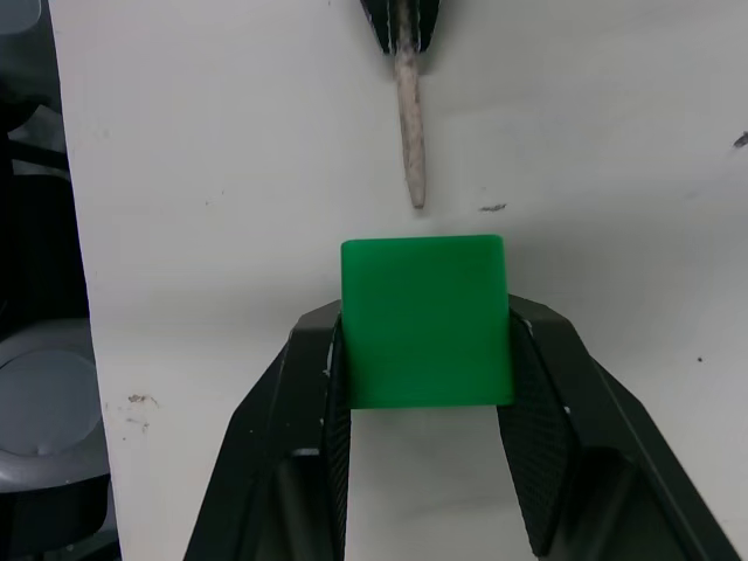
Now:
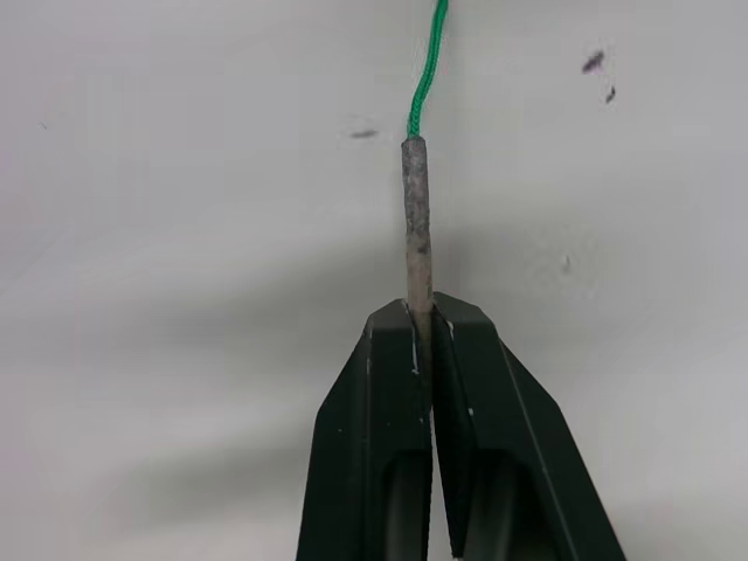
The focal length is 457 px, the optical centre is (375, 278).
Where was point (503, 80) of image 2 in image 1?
[645, 161]
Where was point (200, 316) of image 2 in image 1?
hidden
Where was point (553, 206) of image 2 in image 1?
[692, 297]
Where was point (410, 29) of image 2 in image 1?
[549, 107]
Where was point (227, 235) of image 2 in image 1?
hidden
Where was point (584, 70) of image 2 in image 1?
[740, 150]
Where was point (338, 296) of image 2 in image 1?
hidden
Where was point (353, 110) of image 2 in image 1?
[485, 189]
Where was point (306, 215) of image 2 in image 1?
hidden
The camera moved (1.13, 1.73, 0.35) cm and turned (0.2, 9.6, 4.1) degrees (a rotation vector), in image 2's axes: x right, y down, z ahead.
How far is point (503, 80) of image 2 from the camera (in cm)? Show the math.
Match in image 1: (645, 161)
Lens distortion: small
With the camera's turn undone = (645, 161) rotated by (-0.2, -9.6, -4.1) degrees = (542, 157)
Parallax in y = 157 - 80 = 77 px
Pixels from centre = 157 - 278 = -121 px
Depth = (focal length * move down - pixels from centre * move ahead) / parallax = (457 * 1.73 - (-121) * 0.35) / 77 = (790.61 - (-42.35)) / 77 = 832.96 / 77 = 10.8 cm
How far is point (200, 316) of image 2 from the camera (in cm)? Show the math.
Match in image 1: hidden, so can't triangulate
Depth: about 10.0 cm
